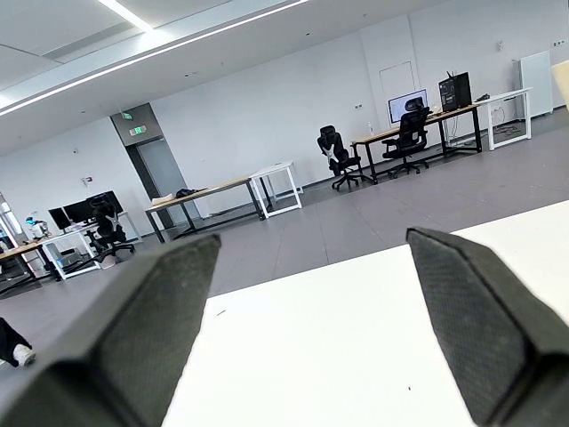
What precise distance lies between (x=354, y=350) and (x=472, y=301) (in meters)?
0.29

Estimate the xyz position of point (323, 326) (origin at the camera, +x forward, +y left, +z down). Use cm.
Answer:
(37.8, -3.4, 13.9)

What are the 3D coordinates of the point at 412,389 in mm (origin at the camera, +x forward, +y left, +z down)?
(256, -107, 154)

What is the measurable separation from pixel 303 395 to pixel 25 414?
0.956 feet

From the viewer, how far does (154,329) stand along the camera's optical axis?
2.45 inches

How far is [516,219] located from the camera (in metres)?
0.49

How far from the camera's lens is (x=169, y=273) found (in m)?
0.07

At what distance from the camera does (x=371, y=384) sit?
0.27 m

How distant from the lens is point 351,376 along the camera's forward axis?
29.0 centimetres

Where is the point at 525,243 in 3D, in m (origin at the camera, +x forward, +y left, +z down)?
(0.411, -0.346, 0.024)

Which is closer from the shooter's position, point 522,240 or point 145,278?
point 145,278

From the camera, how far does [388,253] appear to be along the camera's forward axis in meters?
0.50

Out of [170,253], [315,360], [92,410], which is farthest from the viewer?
[315,360]

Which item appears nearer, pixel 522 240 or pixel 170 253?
pixel 170 253

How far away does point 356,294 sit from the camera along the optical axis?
0.42 m

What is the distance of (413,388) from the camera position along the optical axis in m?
0.26

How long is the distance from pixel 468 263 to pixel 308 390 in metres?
0.28

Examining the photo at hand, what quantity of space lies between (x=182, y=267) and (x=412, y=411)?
0.26 m

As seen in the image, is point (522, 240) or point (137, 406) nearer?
point (137, 406)

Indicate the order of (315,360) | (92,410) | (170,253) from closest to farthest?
(92,410) → (170,253) → (315,360)

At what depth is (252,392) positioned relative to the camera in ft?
1.02

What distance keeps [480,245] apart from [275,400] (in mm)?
296

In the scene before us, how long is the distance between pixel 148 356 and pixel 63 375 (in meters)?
0.02
